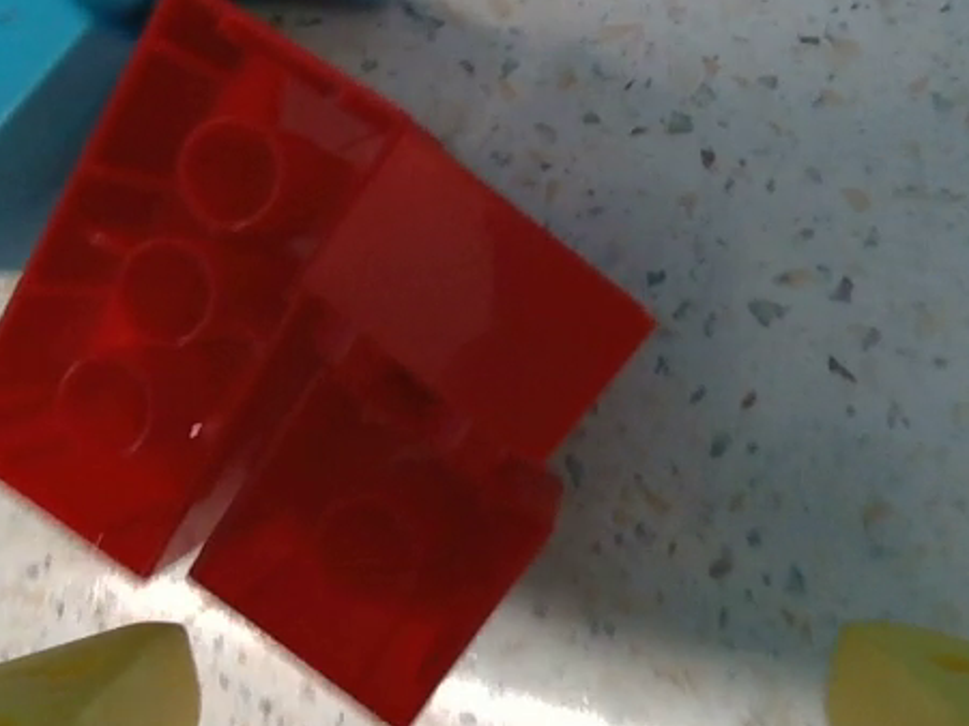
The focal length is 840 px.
Follow the gripper's pointing line: does it get within 1.8 centimeters of the red brick at 304,449? Answer yes or no.
No.
Along the approach direction, how far is the red brick at 304,449 past the fingertips? Tell me briefly.
1.3 centimeters in the pointing direction.
